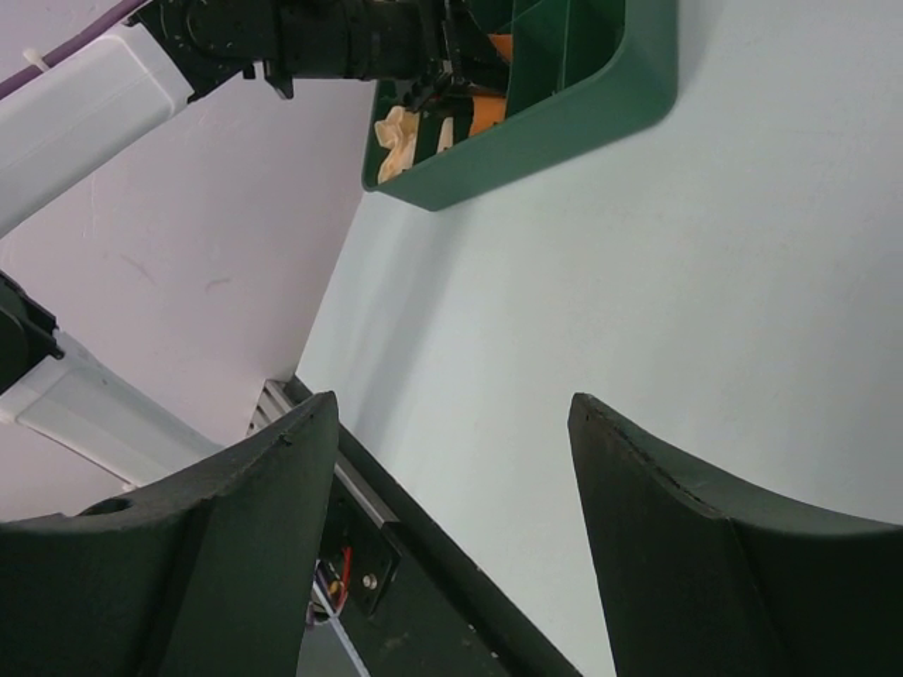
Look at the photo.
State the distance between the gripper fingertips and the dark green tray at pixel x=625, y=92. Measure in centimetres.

32.5 centimetres

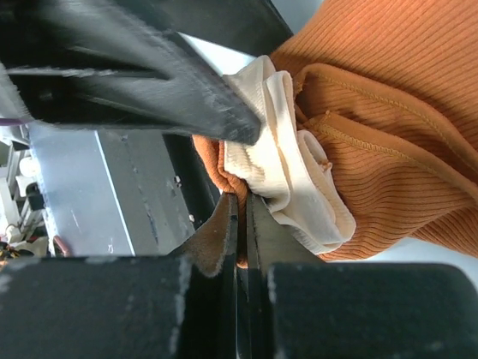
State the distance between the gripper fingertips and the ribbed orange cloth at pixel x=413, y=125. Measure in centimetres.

7.4 centimetres

